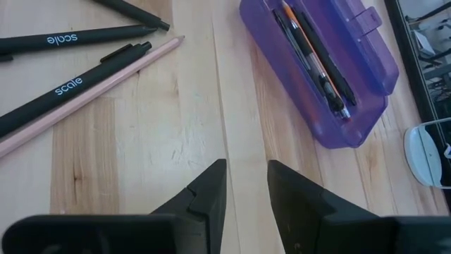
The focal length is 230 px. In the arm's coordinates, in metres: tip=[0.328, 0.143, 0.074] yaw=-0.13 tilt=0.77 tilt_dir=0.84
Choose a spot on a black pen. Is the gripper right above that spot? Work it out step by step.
Black pen: pixel (120, 59)
Spot straight below the gripper: (184, 176)
Error right in the image ≈ -0.059 m
Error up in the image ≈ 0.088 m
Image right, in the arm's axes = (cos(yaw), sin(yaw)) = (cos(-0.13), sin(-0.13)) = (0.992, -0.130)
Image up, in the arm's axes = (-sin(yaw), cos(yaw)) = (0.130, 0.992)
Move = error right × image right + error up × image up = -0.059 × (0.992, -0.130) + 0.088 × (0.130, 0.992) = (-0.047, 0.095) m
New position = tip + move = (0.328, 0.143) + (-0.047, 0.095) = (0.281, 0.238) m
Distance to move = √((-0.047)² + 0.095²) = 0.106 m
Lined up (within 0.02 m)? 0.106 ≥ 0.02, so no
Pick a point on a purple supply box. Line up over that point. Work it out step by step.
Purple supply box: pixel (345, 23)
Spot straight below the gripper: (184, 176)
Error right in the image ≈ 0.210 m
Error up in the image ≈ 0.210 m
Image right, in the arm's axes = (cos(yaw), sin(yaw)) = (cos(-0.13), sin(-0.13)) = (0.992, -0.130)
Image up, in the arm's axes = (-sin(yaw), cos(yaw)) = (0.130, 0.992)
Move = error right × image right + error up × image up = 0.210 × (0.992, -0.130) + 0.210 × (0.130, 0.992) = (0.236, 0.181) m
New position = tip + move = (0.328, 0.143) + (0.236, 0.181) = (0.564, 0.324) m
Distance to move = √(0.236² + 0.181²) = 0.297 m
Lined up to begin with (within 0.02 m)? 0.297 ≥ 0.02, so no
